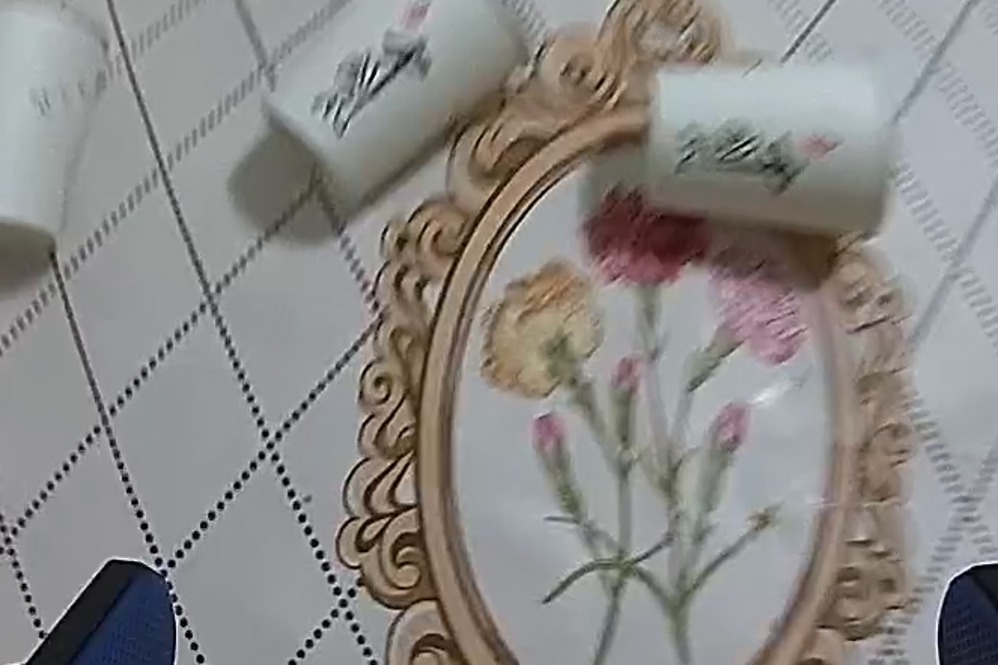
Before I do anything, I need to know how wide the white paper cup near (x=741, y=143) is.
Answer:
About 2.3 inches
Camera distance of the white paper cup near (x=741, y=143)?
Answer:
About 12.8 inches
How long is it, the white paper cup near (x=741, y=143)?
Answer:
About 3.6 inches
